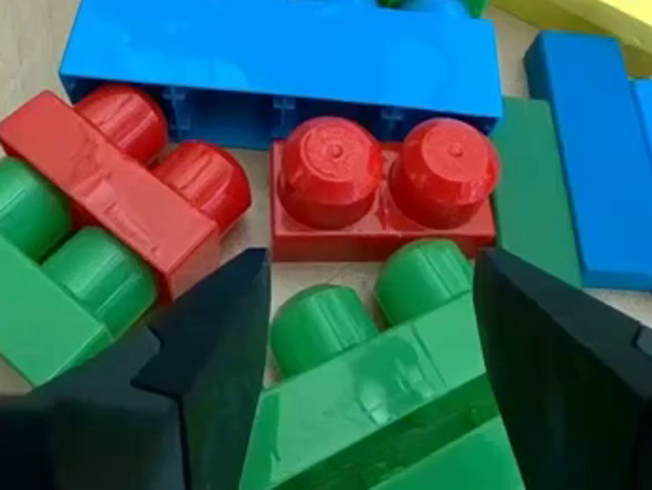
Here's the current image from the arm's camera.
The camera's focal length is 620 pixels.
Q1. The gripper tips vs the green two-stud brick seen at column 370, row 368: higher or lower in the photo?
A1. Higher

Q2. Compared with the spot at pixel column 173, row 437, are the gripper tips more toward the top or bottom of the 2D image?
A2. Top

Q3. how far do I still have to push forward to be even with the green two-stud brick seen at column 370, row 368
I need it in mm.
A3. 19

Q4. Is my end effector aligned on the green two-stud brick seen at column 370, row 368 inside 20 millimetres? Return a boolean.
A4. False

